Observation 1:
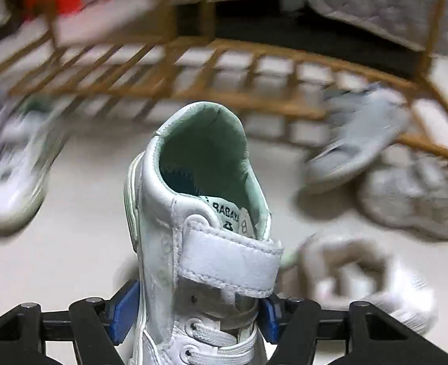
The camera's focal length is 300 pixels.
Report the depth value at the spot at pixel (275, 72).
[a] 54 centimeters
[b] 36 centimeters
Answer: a
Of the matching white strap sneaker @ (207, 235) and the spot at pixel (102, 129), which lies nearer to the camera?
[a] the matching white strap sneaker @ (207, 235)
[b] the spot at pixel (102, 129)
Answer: a
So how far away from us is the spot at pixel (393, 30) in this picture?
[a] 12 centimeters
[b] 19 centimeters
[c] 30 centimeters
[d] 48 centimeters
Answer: d
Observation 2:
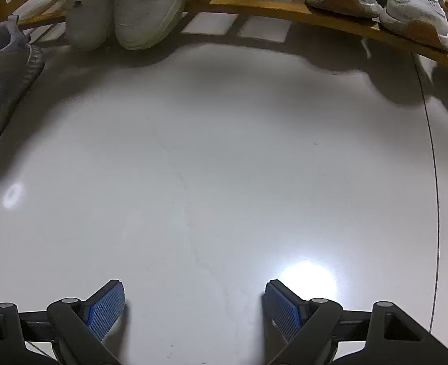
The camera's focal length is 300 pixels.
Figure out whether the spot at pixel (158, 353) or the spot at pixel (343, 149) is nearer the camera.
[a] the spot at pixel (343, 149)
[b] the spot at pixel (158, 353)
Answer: b
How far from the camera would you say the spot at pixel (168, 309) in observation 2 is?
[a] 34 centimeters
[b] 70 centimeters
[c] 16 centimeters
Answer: c
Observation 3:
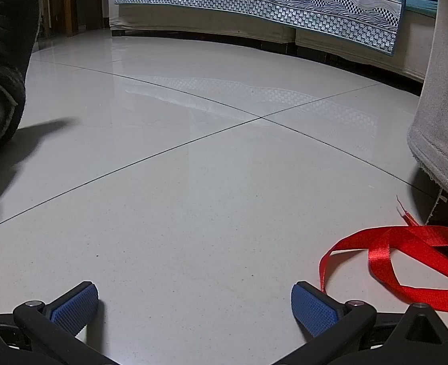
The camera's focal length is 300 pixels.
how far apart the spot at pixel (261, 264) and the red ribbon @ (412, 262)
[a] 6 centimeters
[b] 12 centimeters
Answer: b
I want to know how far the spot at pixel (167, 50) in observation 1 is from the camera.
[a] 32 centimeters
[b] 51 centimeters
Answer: a
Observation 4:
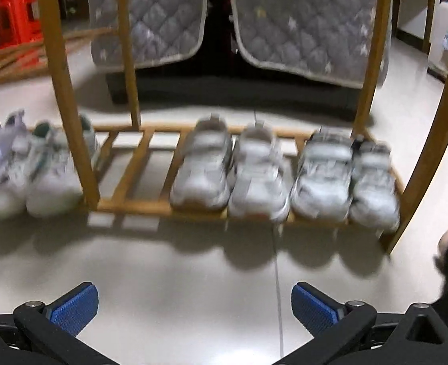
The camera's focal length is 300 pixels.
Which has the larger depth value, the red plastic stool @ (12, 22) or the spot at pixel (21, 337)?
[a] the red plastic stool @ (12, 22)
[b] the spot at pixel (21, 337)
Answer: a
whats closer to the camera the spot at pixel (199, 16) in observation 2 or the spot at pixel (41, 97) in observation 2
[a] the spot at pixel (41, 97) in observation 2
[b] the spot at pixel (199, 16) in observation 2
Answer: a
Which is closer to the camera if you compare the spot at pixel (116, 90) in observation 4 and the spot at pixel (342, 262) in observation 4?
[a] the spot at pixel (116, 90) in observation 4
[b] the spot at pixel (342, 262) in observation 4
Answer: b
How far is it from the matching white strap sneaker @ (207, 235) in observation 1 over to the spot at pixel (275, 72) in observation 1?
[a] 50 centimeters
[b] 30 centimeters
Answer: a
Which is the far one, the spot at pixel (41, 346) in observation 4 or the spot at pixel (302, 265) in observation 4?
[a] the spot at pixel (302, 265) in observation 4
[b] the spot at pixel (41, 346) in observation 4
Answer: a
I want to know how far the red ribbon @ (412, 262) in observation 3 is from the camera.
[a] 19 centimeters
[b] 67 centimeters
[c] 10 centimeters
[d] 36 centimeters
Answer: a
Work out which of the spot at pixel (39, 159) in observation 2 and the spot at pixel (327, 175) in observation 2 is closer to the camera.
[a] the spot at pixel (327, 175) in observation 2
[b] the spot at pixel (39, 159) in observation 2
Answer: a
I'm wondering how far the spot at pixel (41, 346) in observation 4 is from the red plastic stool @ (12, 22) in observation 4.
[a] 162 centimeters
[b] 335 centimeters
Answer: a
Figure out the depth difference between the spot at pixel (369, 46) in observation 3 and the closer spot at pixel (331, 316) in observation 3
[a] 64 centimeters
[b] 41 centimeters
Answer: a
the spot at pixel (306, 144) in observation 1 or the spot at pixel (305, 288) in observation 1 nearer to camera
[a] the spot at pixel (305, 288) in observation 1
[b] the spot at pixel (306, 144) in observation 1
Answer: a
